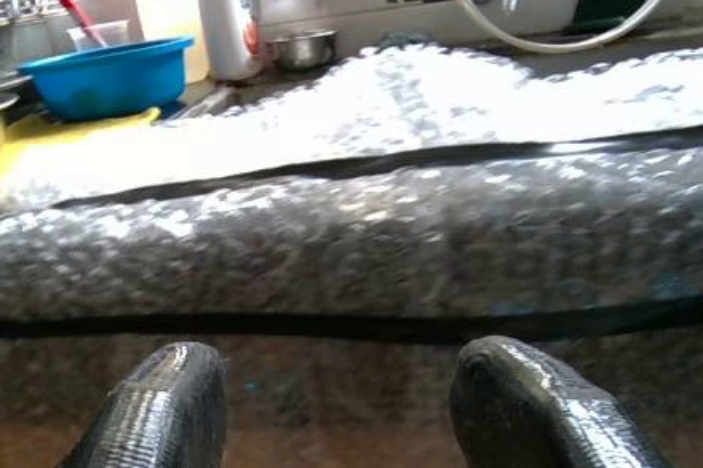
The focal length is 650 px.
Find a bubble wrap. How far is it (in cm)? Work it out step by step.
Position in the image: (563, 234)
Edge pixels: (372, 176), (383, 314)
Size in the image = sqrt((383 - 372)**2 + (314 - 176)**2) = 138 px
Physical size ~ 5.2 cm
Depth = focal length * physical size / size in the image = 650 * 5.2 / 138 = 24.5 cm
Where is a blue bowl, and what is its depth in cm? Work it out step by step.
Position in the image: (83, 90)
Edge pixels: (41, 92), (184, 71)
Size in the image = sqrt((184 - 41)**2 + (92 - 71)**2) = 145 px
Physical size ~ 13.2 cm
Depth = focal length * physical size / size in the image = 650 * 13.2 / 145 = 59.2 cm
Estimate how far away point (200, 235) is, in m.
0.256
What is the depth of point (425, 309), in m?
0.242
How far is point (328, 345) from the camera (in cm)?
25.7
